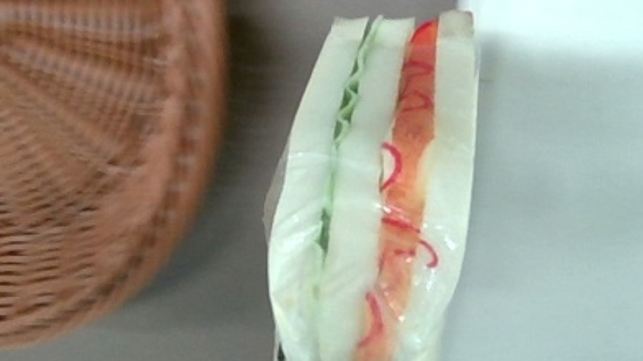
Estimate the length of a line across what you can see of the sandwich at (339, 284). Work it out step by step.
True size ≈ 3.9 cm
Endpoints: (268, 279), (453, 294)
Apparent size = √((453 − 268)² + (294 − 279)²) = 186 px
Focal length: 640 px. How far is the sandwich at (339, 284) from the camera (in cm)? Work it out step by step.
Distance from the camera = focal length × true size ÷ apparent size = 640 × 3.9 ÷ 186 = 13.4 cm
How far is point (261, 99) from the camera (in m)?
0.28
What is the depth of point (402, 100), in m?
0.15
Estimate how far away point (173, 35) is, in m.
0.22
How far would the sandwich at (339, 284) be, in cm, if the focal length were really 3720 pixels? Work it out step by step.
Distance from the camera = focal length × true size ÷ apparent size = 3720 × 3.9 ÷ 186 = 78.0 cm
